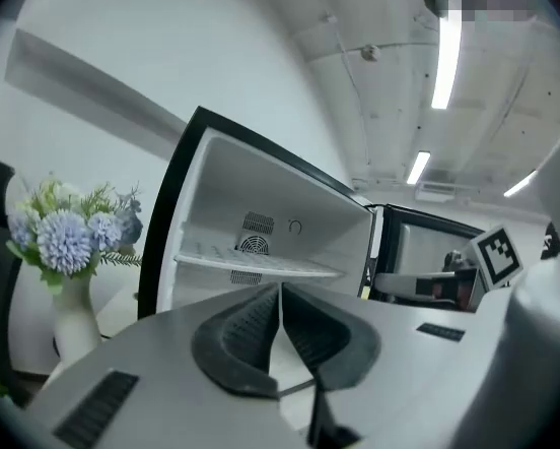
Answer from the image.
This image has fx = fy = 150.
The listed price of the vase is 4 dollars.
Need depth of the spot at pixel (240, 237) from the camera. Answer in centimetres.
approx. 37.9 cm

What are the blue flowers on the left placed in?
A white vase

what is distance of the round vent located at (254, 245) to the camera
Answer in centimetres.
approx. 39.4 cm

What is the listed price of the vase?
4 dollars

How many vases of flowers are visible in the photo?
One vase

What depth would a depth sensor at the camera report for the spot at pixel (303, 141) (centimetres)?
approx. 127.8 cm

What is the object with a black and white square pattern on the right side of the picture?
It is a white panel bearing a black and white fiducial marker.

